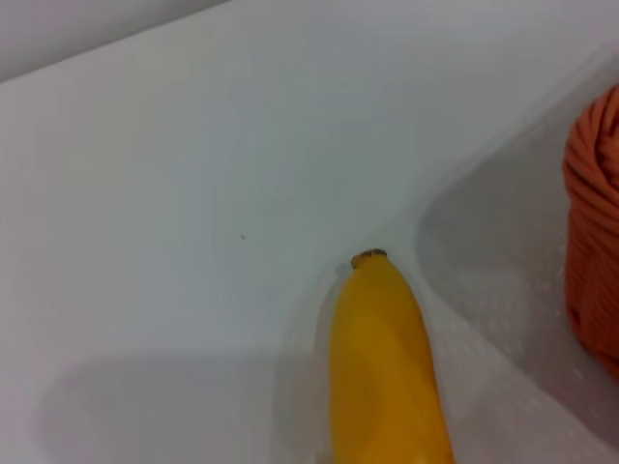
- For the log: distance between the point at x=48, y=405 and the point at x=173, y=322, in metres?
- 0.053 m.
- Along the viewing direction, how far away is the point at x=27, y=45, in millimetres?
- 319 mm.
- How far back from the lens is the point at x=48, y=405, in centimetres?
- 21.8 cm.
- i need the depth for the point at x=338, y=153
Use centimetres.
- 29.1 cm.
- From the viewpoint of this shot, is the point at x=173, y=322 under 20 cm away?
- No.
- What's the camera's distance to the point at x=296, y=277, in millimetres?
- 252 mm.
